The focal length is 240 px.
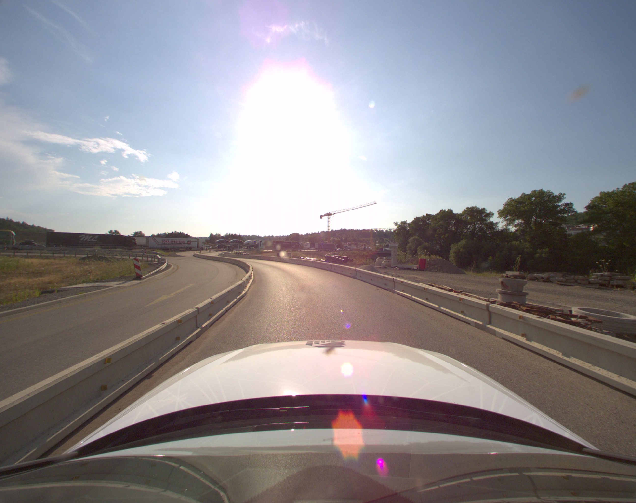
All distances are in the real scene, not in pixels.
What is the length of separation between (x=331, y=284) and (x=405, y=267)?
44.3 feet

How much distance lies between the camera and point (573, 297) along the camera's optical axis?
25.8 ft

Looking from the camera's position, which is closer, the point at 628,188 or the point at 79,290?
the point at 79,290

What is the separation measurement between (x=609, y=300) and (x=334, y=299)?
27.0 feet

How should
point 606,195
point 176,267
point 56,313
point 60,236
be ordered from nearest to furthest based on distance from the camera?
point 56,313 → point 176,267 → point 60,236 → point 606,195

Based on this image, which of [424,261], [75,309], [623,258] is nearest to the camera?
[75,309]

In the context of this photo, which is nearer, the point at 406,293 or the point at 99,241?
the point at 406,293

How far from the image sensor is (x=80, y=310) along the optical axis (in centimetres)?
661

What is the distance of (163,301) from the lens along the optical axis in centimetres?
775

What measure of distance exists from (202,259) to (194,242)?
159ft

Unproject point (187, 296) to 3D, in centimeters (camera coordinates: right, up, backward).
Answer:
(-472, -160, -832)

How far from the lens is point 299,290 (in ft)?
29.7

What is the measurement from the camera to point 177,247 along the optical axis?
2956 inches

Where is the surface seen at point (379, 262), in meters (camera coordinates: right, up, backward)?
(6.17, -1.29, -25.55)

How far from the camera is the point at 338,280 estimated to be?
1163 centimetres

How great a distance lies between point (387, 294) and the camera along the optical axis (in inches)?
313

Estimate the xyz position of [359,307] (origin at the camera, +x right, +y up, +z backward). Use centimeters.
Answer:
(98, -149, -629)

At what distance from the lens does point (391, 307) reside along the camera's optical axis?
6167 mm

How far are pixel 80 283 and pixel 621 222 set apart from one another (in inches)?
4664

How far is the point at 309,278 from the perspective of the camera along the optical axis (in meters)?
12.8

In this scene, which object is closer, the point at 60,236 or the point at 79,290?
the point at 79,290

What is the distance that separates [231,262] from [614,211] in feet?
354

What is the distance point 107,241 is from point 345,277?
7633 cm
